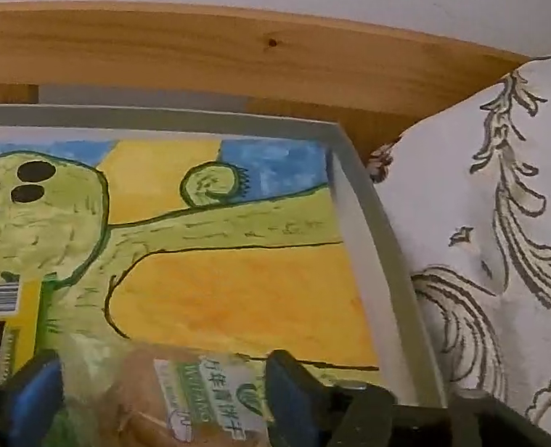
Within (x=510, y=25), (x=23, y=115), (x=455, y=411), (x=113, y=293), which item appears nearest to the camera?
(x=455, y=411)

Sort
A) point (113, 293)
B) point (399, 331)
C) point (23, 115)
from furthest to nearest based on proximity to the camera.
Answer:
point (23, 115)
point (113, 293)
point (399, 331)

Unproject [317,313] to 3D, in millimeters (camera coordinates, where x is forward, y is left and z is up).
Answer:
(242, -20, -40)

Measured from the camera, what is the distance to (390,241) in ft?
0.790

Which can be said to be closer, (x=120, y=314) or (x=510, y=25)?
(x=120, y=314)

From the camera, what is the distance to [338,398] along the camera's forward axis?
97mm

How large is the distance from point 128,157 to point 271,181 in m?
0.090

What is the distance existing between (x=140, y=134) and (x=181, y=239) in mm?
95

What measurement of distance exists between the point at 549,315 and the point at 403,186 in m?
0.101

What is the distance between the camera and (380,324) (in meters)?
0.226

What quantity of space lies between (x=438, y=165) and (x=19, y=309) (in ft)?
0.674

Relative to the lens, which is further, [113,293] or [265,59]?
[265,59]

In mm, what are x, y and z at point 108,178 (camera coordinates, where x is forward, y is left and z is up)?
(313, 99, 28)

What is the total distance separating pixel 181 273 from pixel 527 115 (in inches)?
7.44

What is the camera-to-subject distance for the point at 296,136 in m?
0.343

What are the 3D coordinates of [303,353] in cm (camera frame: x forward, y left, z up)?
(22.1, -1.3, -5.4)

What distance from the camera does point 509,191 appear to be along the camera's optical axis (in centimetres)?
23.2

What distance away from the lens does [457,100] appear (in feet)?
1.140

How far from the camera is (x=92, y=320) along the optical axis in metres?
0.221

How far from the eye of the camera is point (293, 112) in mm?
346

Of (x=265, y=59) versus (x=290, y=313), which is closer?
(x=290, y=313)

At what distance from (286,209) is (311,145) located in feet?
0.182

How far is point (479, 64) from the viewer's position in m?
0.341
